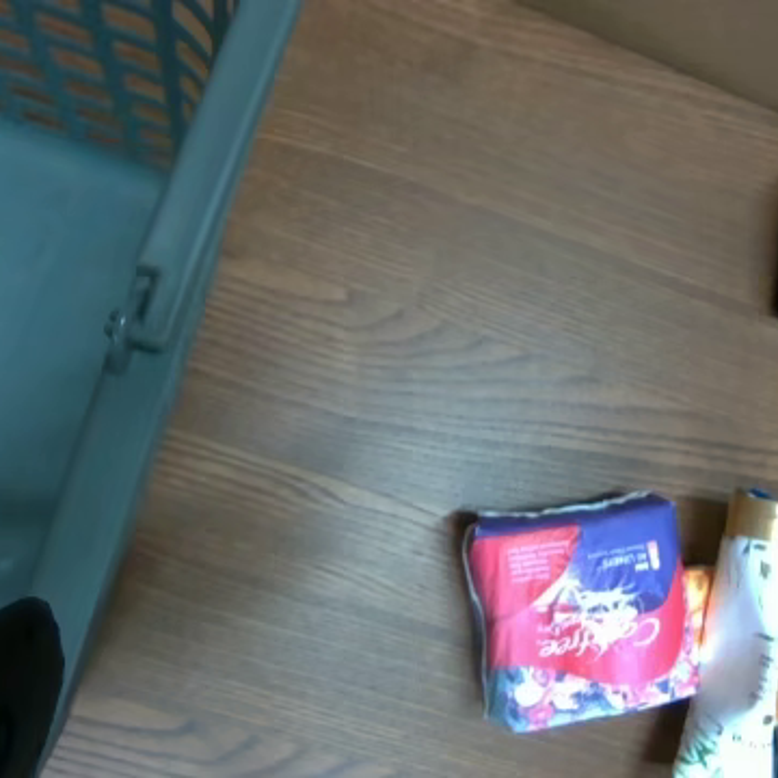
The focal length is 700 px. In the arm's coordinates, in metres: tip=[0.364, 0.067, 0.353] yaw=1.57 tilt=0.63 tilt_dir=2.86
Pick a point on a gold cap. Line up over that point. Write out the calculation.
Gold cap: at (770, 519)
Going straight down, the gripper lands at: (296, 525)
Error right in the picture ≈ 0.285 m
Error up in the picture ≈ 0.007 m
Picture right, in the arm's axes = (cos(yaw), sin(yaw)) = (cos(1.57), sin(1.57)) = (0.001, 1.000)
Picture up, in the arm's axes = (-sin(yaw), cos(yaw)) = (-1.000, 0.001)
Move = error right · picture right + error up · picture up = 0.285 · (0.001, 1.000) + 0.007 · (-1.000, 0.001) = (-0.007, 0.285) m
Goal = tip + move = (0.364, 0.067) + (-0.007, 0.285) = (0.357, 0.352) m
Distance to move = √((-0.007)² + 0.285²) = 0.285 m
Lined up before moving (within 0.02 m)? 0.285 ≥ 0.02, so no
